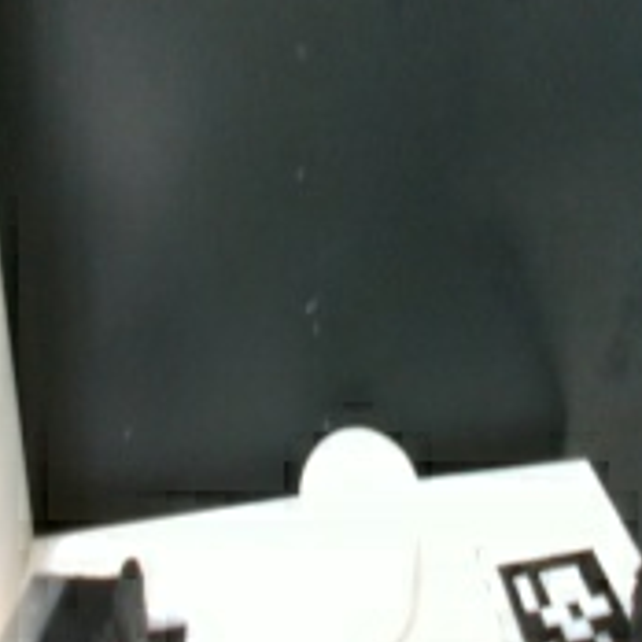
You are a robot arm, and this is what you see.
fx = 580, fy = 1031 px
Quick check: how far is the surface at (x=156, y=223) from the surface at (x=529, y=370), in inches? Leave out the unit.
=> 3.0
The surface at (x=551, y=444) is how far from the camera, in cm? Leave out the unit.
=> 12.8
